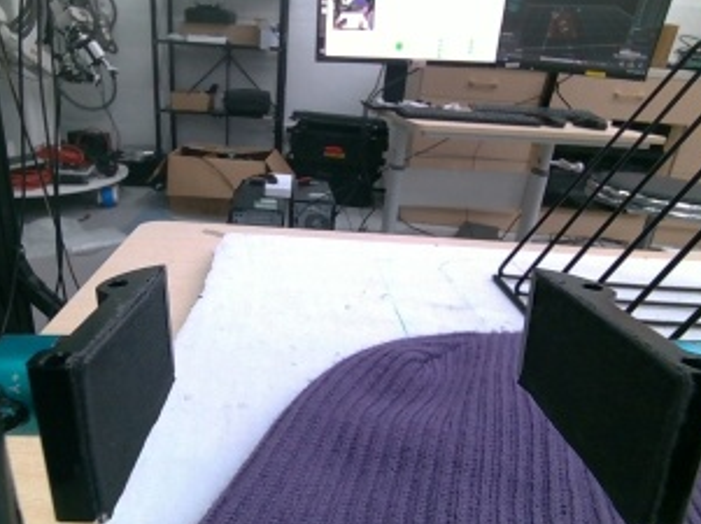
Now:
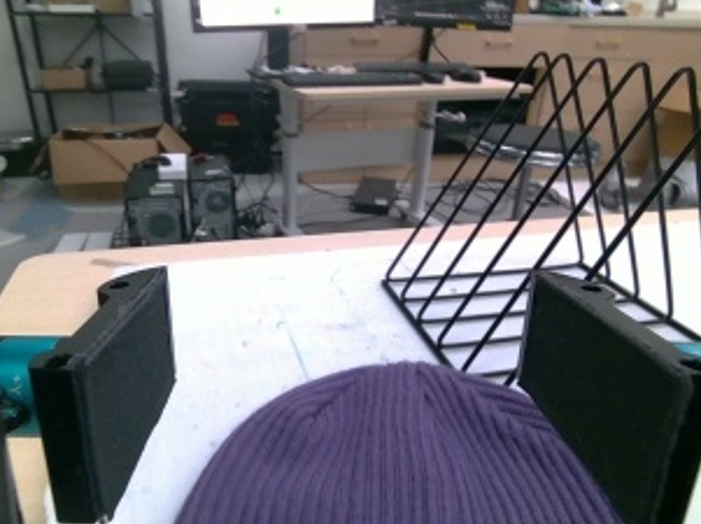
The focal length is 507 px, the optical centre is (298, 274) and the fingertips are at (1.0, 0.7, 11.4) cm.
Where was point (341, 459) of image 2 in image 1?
[449, 401]
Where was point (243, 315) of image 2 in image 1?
[347, 284]
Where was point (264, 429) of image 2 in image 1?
[367, 366]
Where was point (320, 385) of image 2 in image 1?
[426, 339]
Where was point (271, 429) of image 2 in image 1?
[375, 366]
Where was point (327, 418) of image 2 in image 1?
[434, 367]
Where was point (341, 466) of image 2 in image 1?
[448, 407]
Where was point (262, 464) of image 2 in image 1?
[363, 395]
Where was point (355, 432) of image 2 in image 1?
[465, 381]
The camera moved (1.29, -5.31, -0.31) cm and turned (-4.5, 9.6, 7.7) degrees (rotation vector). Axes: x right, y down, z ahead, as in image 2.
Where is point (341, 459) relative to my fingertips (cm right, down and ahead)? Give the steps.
In image 1: (449, 401)
Lens distortion: small
Without the rotation = (449, 401) rotated by (4.5, -9.6, -7.7) degrees = (371, 341)
Parallax in y = 341 − 459 = -118 px
Pixels from centre = 341 − 274 = 67 px
Depth = (focal length × move down − pixels from centre × move ahead) ÷ parallax = (507 × (-5.31) − 67 × (-0.31)) ÷ (-118) = (-2692.17 − (-20.77)) ÷ (-118) = -2671.4 ÷ (-118) = 22.6 cm
Right of the camera = (x − centre x) × depth ÷ focal length = (341 − 298) × 22.6 ÷ 507 = 1.9 cm
Down from the camera = (y − centre y) × depth ÷ focal length = (459 − 274) × 22.6 ÷ 507 = 8.2 cm
From the fingertips = (right, down, depth) − fingertips = (1.9, 8.2, 22.6) − (1.0, 0.7, 11.4) = (0.9, 7.5, 11.2) cm
Between the fingers? no
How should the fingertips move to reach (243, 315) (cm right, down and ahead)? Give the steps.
In image 1: (347, 284)
Lens distortion: small
Without the rotation = (347, 284) rotated by (4.5, -9.6, -7.7) degrees = (260, 243)
Parallax in y = 243 − 315 = -72 px
Pixels from centre = 243 − 274 = -31 px
Depth = (focal length × move down − pixels from centre × move ahead) ÷ parallax = (507 × (-5.31) − (-31) × (-0.31)) ÷ (-72) = (-2692.17 − 9.61) ÷ (-72) = -2701.78 ÷ (-72) = 37.5 cm
Right of the camera = (x − centre x) × depth ÷ focal length = (243 − 298) × 37.5 ÷ 507 = -4.1 cm
Down from the camera = (y − centre y) × depth ÷ focal length = (315 − 274) × 37.5 ÷ 507 = 3.0 cm
From the fingertips = (right, down, depth) − fingertips = (-4.1, 3.0, 37.5) − (1.0, 0.7, 11.4) = (-5.1, 2.3, 26.1) cm
Between the fingers? no
